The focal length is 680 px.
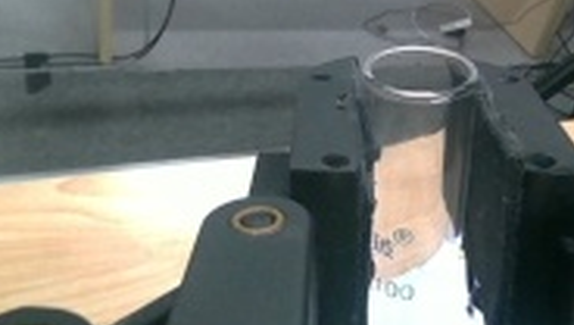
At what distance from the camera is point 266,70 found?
163.2cm

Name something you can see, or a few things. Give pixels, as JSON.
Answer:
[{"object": "clear tube", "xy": [413, 189]}]

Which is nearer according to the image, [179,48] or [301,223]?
[301,223]

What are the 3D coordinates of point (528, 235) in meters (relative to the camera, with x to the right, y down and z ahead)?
(0.029, 0.009, 0.080)

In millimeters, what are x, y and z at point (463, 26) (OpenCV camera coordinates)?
(511, -392, 1901)

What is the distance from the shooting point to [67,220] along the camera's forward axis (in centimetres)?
31.1

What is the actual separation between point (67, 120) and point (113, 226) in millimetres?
1151

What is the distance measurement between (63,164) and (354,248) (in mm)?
1290

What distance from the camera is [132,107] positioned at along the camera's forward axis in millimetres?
1453

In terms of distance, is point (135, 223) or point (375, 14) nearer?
point (135, 223)

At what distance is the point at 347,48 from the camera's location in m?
1.761

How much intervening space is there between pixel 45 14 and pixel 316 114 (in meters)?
1.735

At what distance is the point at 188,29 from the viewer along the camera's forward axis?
5.651ft

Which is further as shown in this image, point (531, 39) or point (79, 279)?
point (531, 39)

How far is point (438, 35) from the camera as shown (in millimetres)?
1869

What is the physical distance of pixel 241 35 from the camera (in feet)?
5.681

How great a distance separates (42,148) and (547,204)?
4.406 ft

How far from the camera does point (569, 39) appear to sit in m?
1.784
